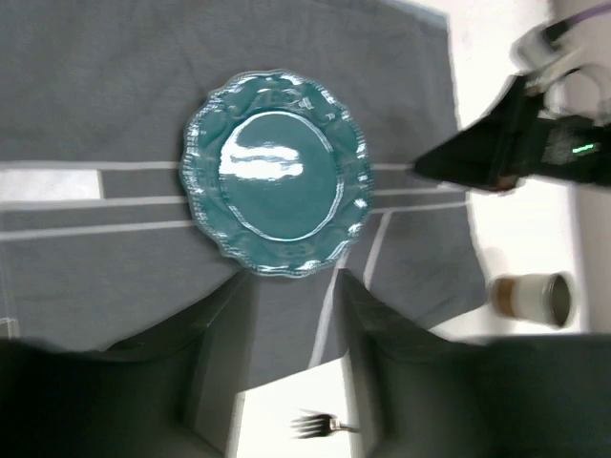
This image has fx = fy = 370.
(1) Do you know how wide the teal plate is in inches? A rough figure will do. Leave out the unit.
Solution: 8
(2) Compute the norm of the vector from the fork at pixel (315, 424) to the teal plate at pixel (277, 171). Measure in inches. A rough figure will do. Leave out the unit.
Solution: 11
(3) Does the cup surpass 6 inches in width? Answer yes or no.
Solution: No.
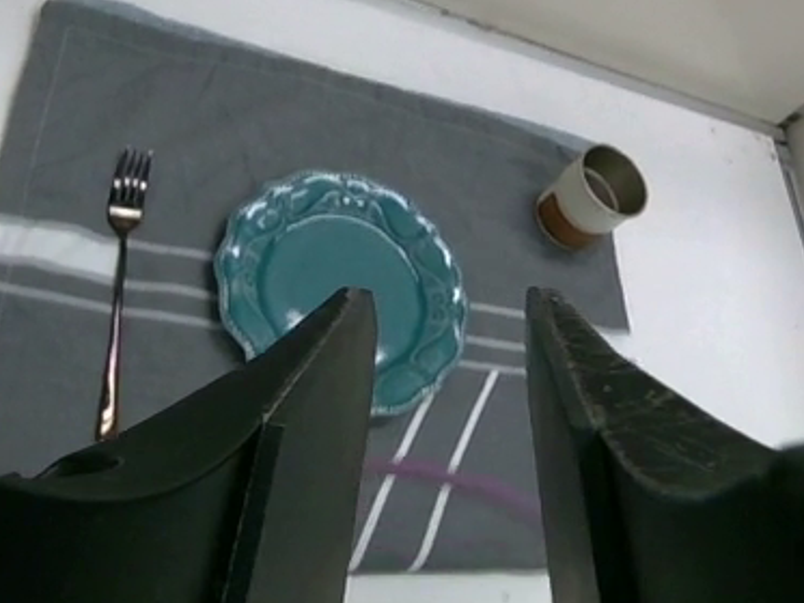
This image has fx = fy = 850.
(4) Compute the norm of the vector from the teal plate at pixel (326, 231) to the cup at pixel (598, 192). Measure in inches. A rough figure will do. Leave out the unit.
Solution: 11
